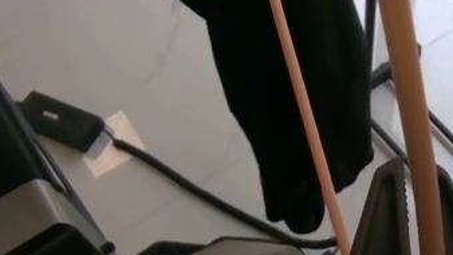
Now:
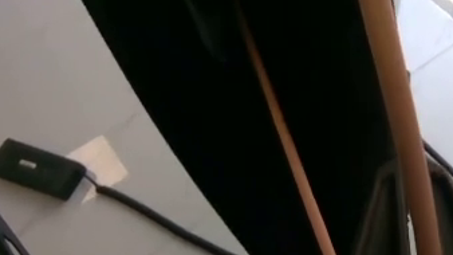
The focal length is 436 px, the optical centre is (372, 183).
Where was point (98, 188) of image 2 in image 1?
[115, 142]
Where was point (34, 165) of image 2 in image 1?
[56, 117]
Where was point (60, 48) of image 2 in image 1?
[86, 10]
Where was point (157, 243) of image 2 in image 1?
[168, 196]
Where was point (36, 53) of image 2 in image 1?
[63, 13]
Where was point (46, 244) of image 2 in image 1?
hidden
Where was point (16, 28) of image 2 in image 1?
out of view
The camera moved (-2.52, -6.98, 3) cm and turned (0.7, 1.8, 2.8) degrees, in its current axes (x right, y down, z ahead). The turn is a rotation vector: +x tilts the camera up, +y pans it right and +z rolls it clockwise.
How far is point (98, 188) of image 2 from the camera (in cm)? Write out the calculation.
Same point in image 1: (115, 142)
Lens distortion: too large to triangulate
Estimated depth ≈ 104.2 cm
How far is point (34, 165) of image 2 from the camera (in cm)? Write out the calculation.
Same point in image 1: (56, 117)
Lens distortion: too large to triangulate
Estimated depth ≈ 100.6 cm
